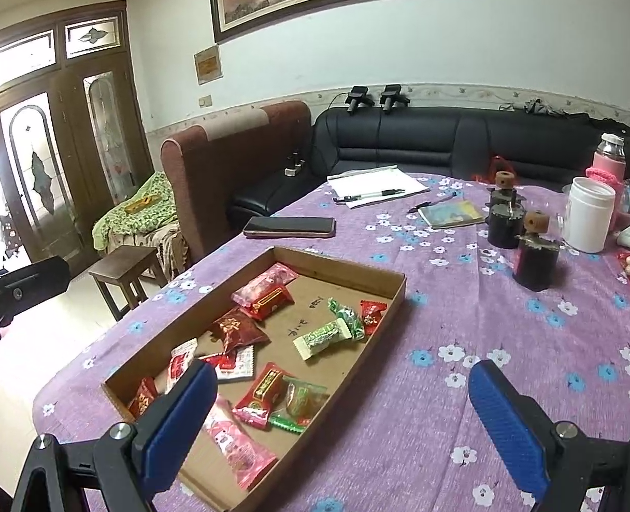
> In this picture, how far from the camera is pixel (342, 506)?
Roughly 17.7 cm.
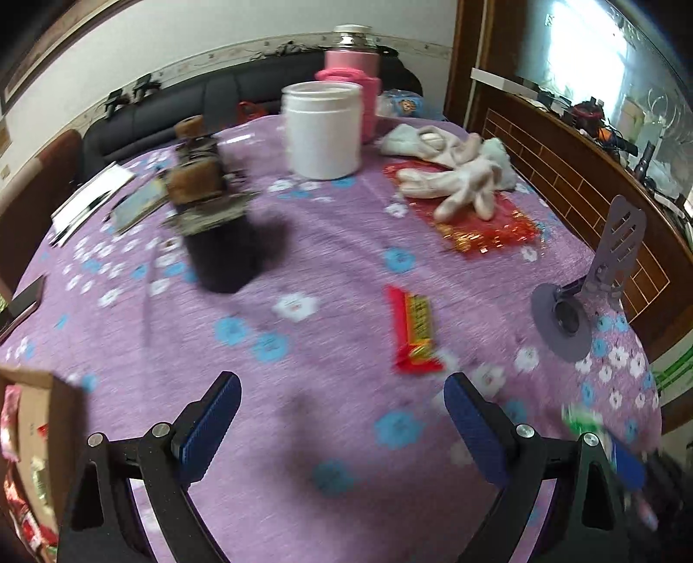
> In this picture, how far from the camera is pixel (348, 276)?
Roughly 19.7 cm.
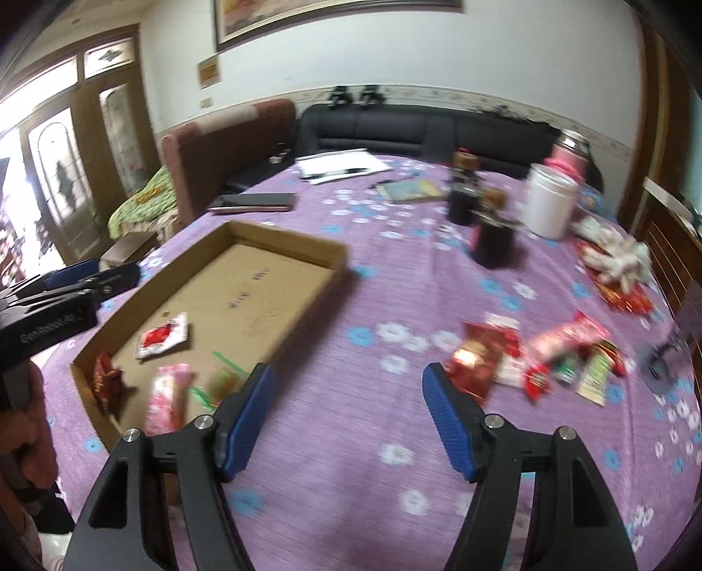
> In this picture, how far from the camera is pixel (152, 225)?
Roughly 142.5 cm.
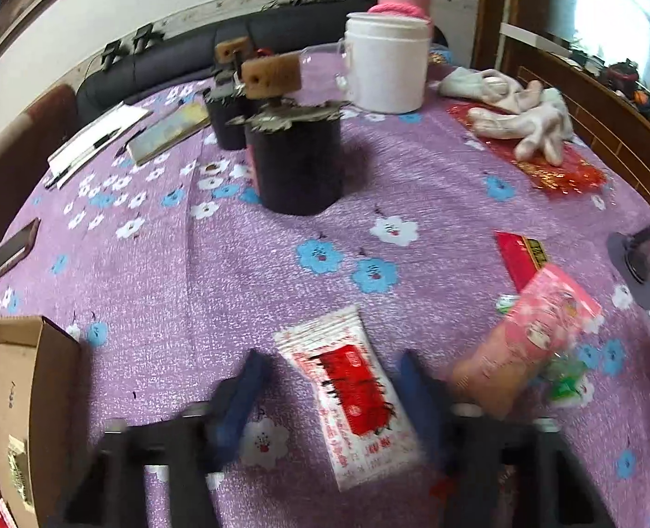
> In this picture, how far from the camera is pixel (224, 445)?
Roughly 6.4 cm.
